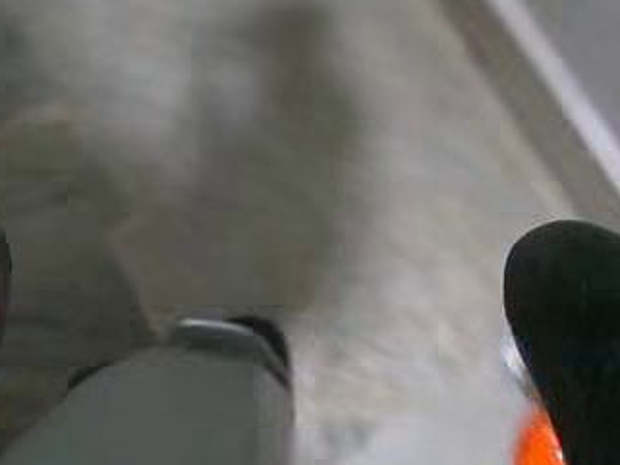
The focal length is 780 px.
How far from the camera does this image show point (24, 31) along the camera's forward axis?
1.991 ft

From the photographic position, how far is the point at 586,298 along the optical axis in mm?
88

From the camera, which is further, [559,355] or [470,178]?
[470,178]

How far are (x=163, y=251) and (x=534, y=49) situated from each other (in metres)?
0.32

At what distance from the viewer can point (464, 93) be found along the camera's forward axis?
633 mm

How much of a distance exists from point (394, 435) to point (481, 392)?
0.246 ft

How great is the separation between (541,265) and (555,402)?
0.02 metres

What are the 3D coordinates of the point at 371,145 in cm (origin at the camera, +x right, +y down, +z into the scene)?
(4.7, -6.9, 63.0)

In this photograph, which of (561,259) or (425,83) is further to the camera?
(425,83)

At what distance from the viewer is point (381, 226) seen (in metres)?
0.63

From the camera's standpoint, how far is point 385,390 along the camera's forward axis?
2.092ft

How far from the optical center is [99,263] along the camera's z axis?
24.20 inches

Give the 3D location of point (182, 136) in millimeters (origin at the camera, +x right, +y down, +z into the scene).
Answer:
(-102, -78, 618)

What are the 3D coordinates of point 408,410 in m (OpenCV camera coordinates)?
(0.074, 0.138, 0.640)

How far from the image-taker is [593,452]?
87mm

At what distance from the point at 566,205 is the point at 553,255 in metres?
0.57

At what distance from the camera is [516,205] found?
63.8 cm

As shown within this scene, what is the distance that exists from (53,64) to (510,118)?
0.36 meters

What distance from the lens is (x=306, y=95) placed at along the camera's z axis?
62.5 centimetres

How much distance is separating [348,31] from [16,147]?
28.2 centimetres
